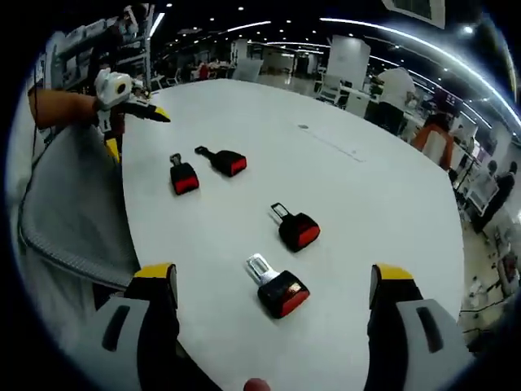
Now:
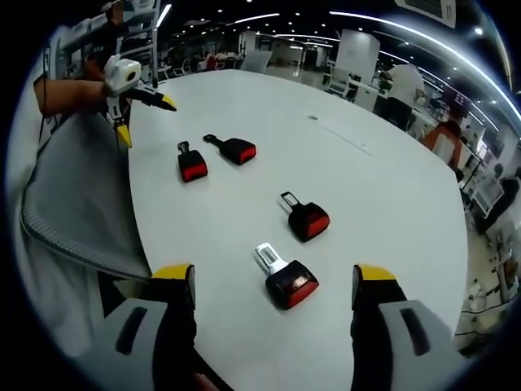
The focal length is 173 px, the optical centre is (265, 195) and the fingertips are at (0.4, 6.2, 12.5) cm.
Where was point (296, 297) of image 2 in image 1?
[288, 306]
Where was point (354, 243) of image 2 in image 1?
[346, 251]
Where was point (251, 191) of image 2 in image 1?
[242, 203]
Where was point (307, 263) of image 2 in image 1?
[297, 273]
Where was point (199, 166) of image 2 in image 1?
[190, 179]
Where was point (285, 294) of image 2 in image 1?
[276, 304]
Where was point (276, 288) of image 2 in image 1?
[268, 298]
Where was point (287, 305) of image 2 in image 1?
[279, 314]
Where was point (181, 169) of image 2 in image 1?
[174, 182]
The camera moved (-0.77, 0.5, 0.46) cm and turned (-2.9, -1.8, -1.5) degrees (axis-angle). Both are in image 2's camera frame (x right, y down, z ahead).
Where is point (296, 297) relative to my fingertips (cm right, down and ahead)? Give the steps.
Match in image 1: (288, 306)
Lens distortion: too large to triangulate
Depth ≈ 17.6 cm
Right of the camera ≈ 3.7 cm
Down from the camera ≈ 12.1 cm
From the fingertips = (right, down, depth) - fingertips = (3.7, 12.1, 17.6) - (0.4, 6.2, 12.5) = (3.3, 5.9, 5.1) cm
If I closed now, would that point be between the fingertips? no
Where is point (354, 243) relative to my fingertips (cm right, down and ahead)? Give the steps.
Match in image 1: (346, 251)
Lens distortion: too large to triangulate
Depth ≈ 25.9 cm
Right of the camera ≈ 15.1 cm
Down from the camera ≈ 8.3 cm
From the fingertips = (right, down, depth) - fingertips = (15.1, 8.3, 25.9) - (0.4, 6.2, 12.5) = (14.7, 2.1, 13.4) cm
If I closed now, would that point be between the fingertips? no
